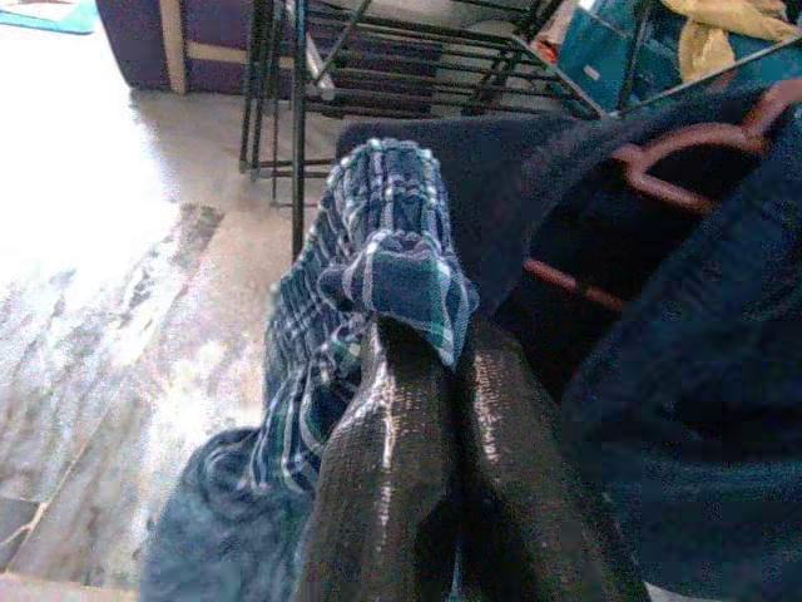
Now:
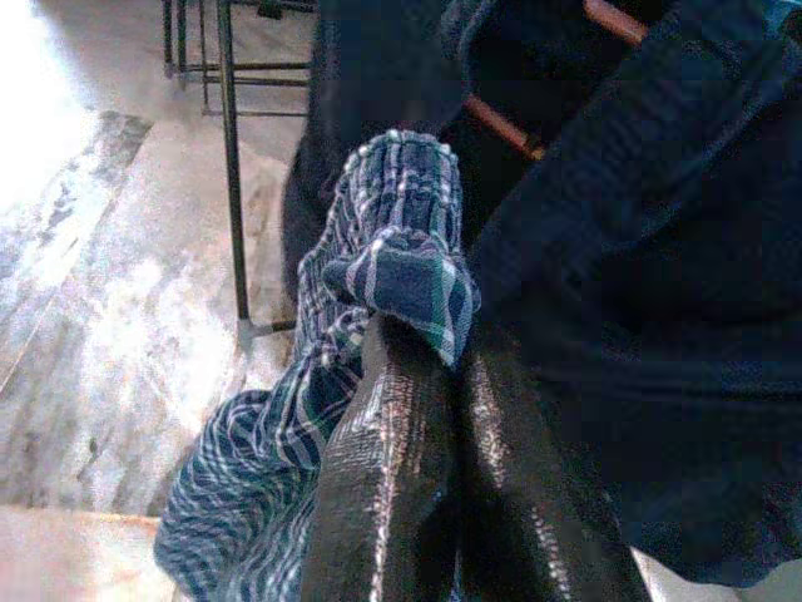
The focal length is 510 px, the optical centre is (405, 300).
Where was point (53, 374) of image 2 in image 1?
[120, 449]
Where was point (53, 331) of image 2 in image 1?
[124, 408]
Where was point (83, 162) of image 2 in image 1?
[163, 249]
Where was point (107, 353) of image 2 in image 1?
[169, 430]
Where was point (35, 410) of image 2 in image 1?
[102, 484]
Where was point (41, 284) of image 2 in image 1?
[118, 362]
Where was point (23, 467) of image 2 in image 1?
[84, 542]
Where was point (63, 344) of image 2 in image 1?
[131, 420]
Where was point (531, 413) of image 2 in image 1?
on the gripper
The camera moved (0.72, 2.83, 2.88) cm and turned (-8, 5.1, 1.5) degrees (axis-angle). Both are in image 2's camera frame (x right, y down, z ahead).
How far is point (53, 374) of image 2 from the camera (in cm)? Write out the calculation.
Match in image 1: (120, 449)
Lens distortion: small
Without the rotation = (120, 449) rotated by (8, -5.1, -1.5) degrees = (71, 388)
Parallax in x = 71 - 53 = 18 px
Pixels from centre = 71 - 405 = -334 px
Depth = (focal length * move right - pixels from centre * move ahead) / parallax = (510 * 0.72 - (-334) * 2.88) / 18 = (367.2 - (-961.92)) / 18 = 1329.12 / 18 = 73.8 cm
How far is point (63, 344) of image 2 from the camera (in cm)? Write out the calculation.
Match in image 1: (131, 420)
Lens distortion: small
Without the rotation = (131, 420) rotated by (8, -5.1, -1.5) degrees = (80, 359)
Parallax in x = 80 - 63 = 17 px
Pixels from centre = 80 - 405 = -325 px
Depth = (focal length * move right - pixels from centre * move ahead) / parallax = (510 * 0.72 - (-325) * 2.88) / 17 = (367.2 - (-936)) / 17 = 1303.2 / 17 = 76.7 cm
